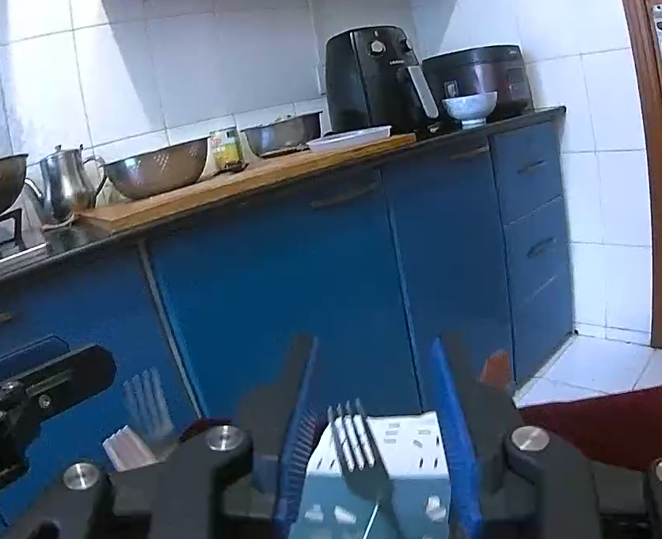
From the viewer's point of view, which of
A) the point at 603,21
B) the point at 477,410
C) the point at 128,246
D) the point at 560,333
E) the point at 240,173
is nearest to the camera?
the point at 477,410

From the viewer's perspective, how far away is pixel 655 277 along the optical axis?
49.80 inches

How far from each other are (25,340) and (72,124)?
25.56 inches

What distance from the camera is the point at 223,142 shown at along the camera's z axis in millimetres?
1183

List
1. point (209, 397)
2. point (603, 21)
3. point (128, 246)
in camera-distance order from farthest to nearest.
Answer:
point (603, 21), point (209, 397), point (128, 246)

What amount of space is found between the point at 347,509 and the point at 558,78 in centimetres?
145.4

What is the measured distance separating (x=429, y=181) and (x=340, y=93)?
385mm

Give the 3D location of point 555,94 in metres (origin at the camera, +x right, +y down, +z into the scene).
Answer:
(0.698, -0.539, 1.331)

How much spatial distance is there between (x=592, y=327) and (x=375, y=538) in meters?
1.57

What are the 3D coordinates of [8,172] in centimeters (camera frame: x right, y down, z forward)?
(-55.1, -14.8, 68.0)

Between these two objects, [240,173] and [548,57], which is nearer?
[240,173]

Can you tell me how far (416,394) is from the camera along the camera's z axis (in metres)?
1.06

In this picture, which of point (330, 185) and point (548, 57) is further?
point (548, 57)

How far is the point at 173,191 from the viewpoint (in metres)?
0.81

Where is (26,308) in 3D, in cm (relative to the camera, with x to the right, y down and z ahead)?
(-41.2, 6.1, 56.4)

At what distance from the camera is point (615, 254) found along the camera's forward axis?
4.482 feet

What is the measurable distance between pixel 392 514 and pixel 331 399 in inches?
26.93

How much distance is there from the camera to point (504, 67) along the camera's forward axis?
48.57 inches

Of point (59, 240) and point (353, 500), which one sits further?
point (59, 240)

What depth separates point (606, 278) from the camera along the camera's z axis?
55.86 inches

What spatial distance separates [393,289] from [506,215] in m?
0.44

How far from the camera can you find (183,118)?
1.18m

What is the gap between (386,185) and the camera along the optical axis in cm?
93.5
